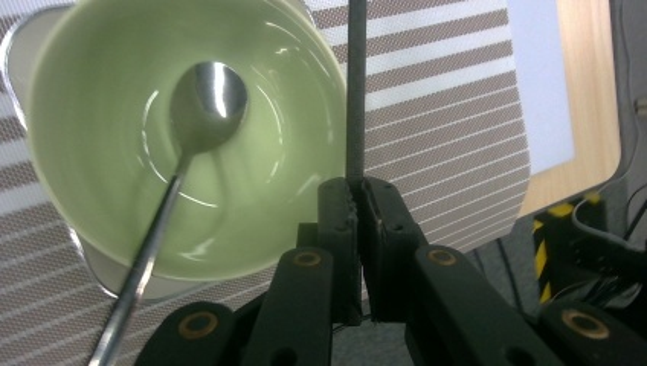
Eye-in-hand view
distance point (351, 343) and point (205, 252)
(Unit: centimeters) 94
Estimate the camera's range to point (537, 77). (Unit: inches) 10
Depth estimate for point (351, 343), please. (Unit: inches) 38
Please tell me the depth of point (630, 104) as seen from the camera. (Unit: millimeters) 1257
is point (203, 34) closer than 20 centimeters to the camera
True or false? True
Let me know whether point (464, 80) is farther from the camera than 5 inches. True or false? True
